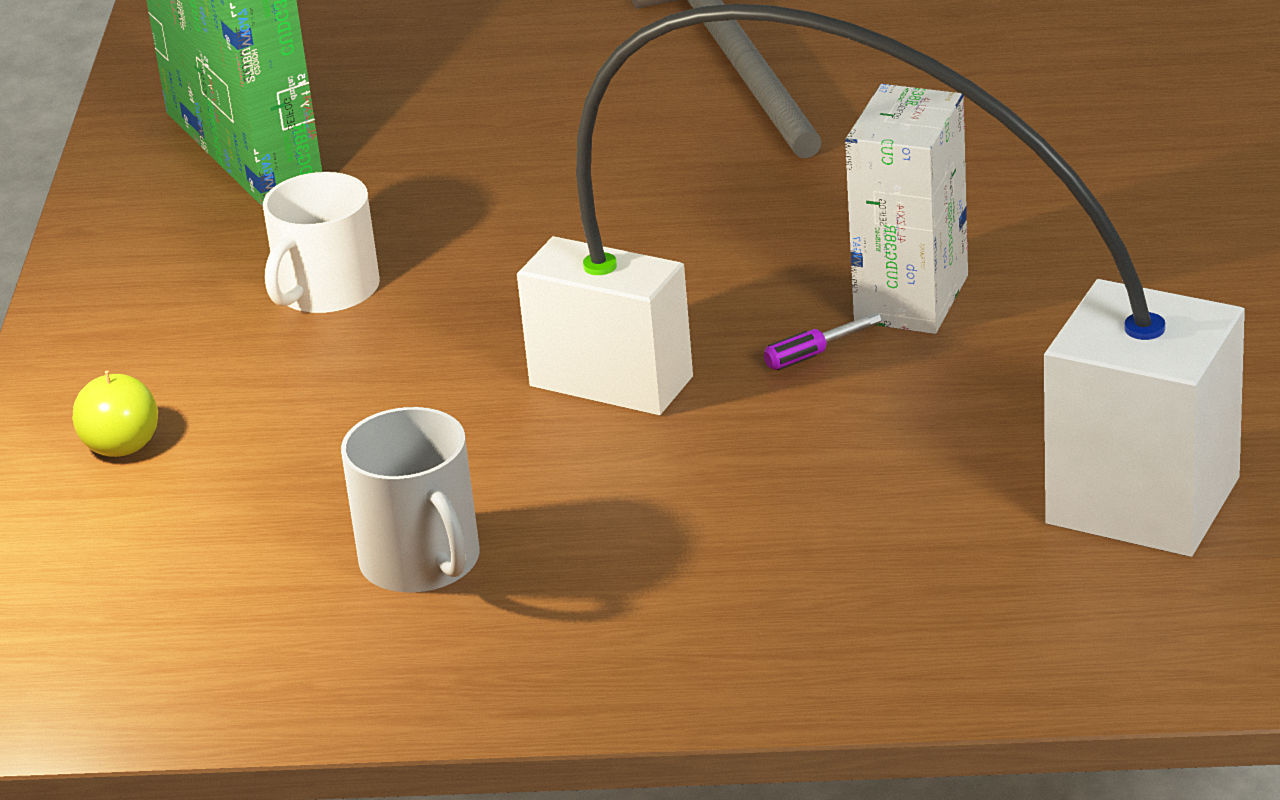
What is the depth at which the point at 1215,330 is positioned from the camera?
224.9 centimetres

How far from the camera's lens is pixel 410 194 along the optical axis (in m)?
2.77

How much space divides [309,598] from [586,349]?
0.976ft

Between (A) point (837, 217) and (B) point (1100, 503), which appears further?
(A) point (837, 217)

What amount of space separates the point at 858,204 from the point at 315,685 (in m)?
0.57

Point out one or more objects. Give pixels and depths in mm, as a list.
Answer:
- box (907, 206): 2477 mm
- mug (320, 243): 2591 mm

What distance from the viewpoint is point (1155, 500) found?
2268 millimetres

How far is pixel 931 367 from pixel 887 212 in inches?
4.75

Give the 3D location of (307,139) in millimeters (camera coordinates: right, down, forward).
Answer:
(-274, -215, 2757)

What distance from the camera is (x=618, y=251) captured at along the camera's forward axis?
8.104 ft

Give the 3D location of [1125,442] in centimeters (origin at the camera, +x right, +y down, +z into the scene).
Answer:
(32.7, 2.9, 225.3)

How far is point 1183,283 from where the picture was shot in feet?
8.42

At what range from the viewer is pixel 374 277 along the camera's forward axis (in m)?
2.64

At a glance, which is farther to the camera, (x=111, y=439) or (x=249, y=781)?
(x=111, y=439)

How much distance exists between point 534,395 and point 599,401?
0.05 m

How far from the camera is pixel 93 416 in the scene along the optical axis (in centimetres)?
244.7

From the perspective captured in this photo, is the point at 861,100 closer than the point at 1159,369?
No

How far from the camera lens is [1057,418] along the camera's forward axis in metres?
2.27
